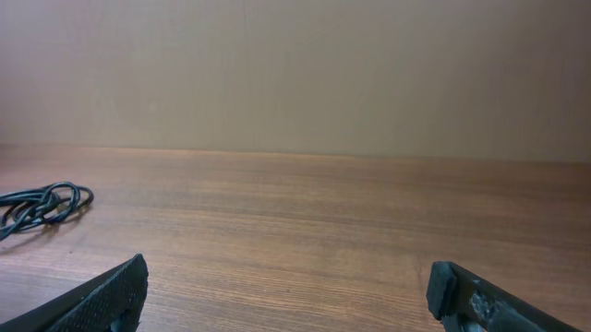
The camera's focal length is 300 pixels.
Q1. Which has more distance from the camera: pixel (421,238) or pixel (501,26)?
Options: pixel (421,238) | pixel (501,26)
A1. pixel (501,26)

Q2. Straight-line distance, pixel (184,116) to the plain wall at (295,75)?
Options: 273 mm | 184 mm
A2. 273 mm

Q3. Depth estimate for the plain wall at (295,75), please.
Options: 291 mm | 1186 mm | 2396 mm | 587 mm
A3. 587 mm

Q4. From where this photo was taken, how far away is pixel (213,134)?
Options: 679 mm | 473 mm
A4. 679 mm

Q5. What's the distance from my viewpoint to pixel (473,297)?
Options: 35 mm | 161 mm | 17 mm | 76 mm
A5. 76 mm

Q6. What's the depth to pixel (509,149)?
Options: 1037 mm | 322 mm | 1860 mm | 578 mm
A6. 578 mm

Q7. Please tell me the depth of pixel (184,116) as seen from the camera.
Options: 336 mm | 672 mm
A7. 672 mm

